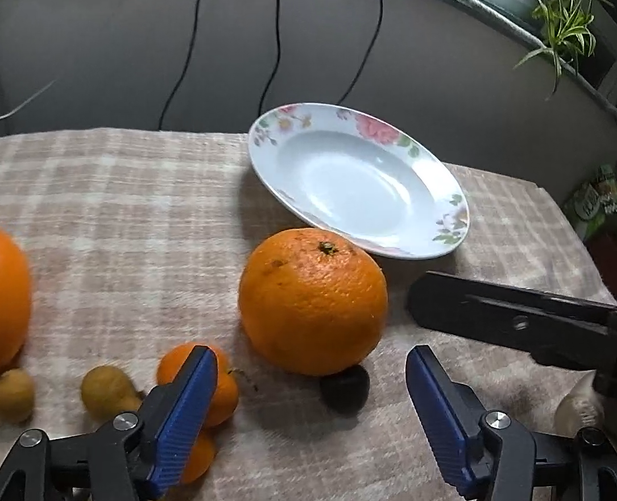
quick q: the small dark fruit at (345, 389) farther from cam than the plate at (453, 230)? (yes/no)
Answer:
no
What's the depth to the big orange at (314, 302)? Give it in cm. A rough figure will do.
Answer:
approximately 14 cm
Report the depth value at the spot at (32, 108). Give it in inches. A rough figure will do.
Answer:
approximately 13 in
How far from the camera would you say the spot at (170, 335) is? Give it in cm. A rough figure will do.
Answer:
approximately 16 cm
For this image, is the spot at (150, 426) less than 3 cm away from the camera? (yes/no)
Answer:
no
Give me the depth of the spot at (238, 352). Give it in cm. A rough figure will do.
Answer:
approximately 17 cm
